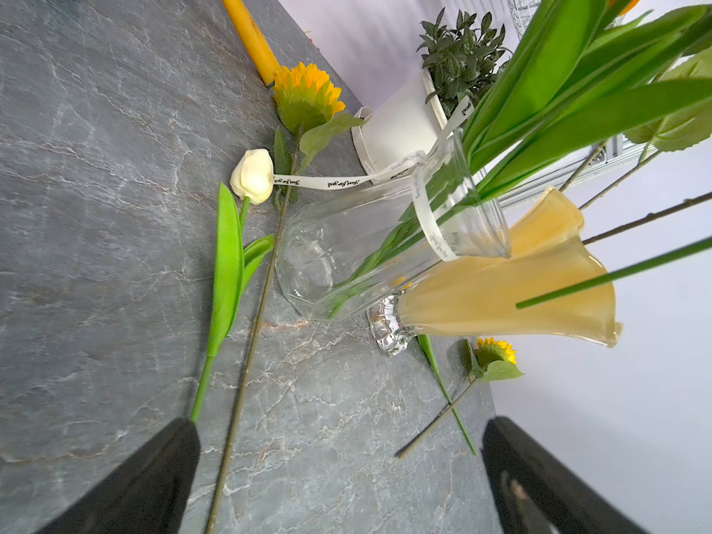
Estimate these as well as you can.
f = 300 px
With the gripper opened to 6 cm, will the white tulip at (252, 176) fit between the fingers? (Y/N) Y
